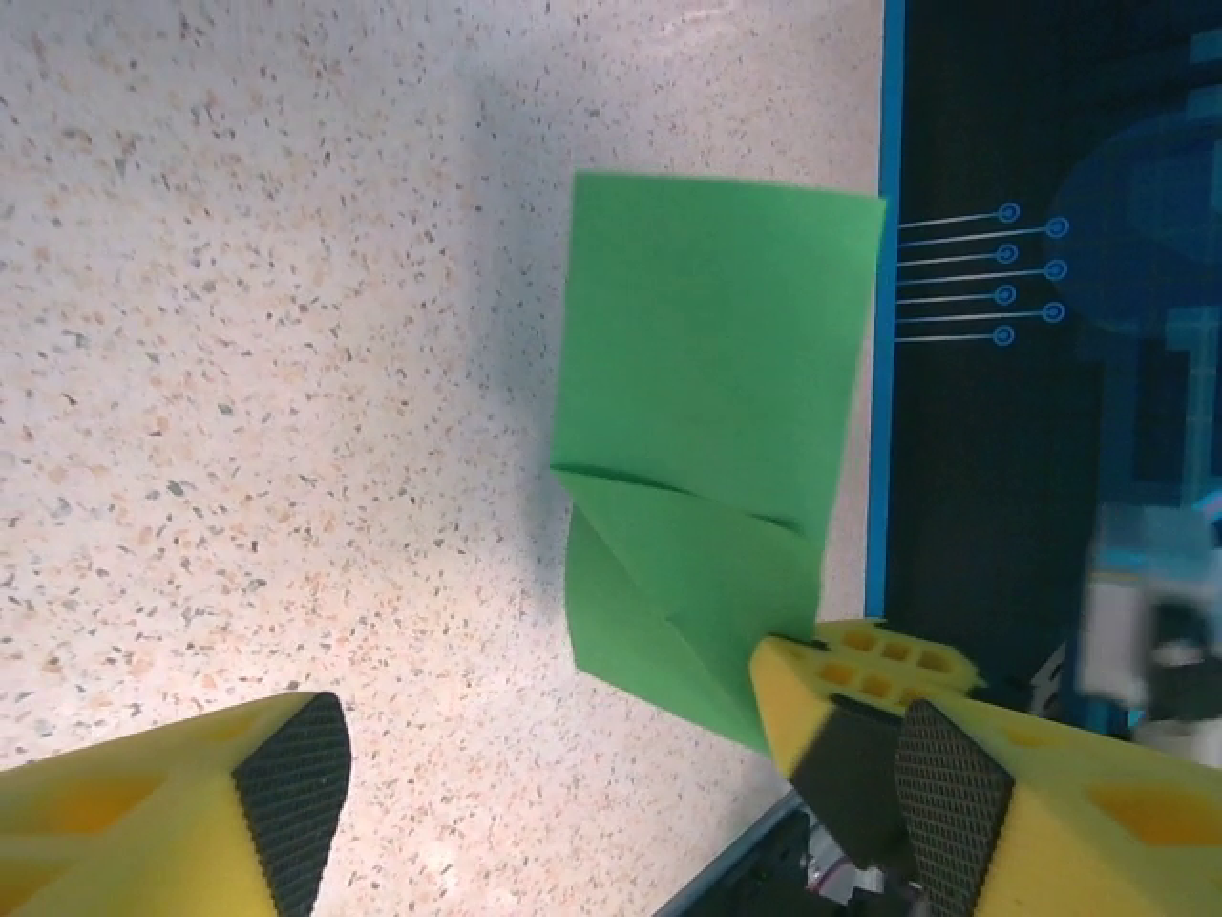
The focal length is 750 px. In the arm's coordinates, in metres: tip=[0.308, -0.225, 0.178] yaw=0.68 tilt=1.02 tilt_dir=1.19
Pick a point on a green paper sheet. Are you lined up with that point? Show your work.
Green paper sheet: pixel (718, 295)
Going straight down, the gripper lands at: (100, 571)
Error right in the picture ≈ 0.129 m
Error up in the picture ≈ 0.078 m
Picture right, in the arm's axes = (cos(yaw), sin(yaw)) = (cos(0.68), sin(0.68)) = (0.778, 0.629)
Picture up, in the arm's axes = (-sin(yaw), cos(yaw)) = (-0.629, 0.778)
Move = error right × picture right + error up × picture up = 0.129 × (0.778, 0.629) + 0.078 × (-0.629, 0.778) = (0.051, 0.142) m
New position = tip + move = (0.308, -0.225) + (0.051, 0.142) = (0.359, -0.083) m
Distance to move = √(0.051² + 0.142²) = 0.151 m
Lined up (within 0.02 m)? 0.151 ≥ 0.02, so no
